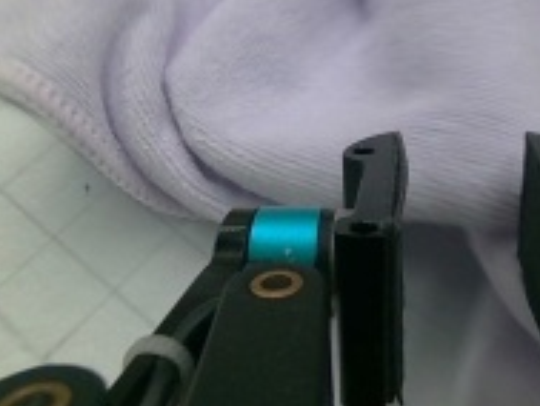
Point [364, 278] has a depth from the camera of 78 mm.
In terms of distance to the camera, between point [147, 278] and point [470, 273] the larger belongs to point [147, 278].
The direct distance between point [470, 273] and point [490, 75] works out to 45 mm.
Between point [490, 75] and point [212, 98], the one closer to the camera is point [490, 75].
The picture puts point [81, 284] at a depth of 163 mm.
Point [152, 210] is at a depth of 169 mm.
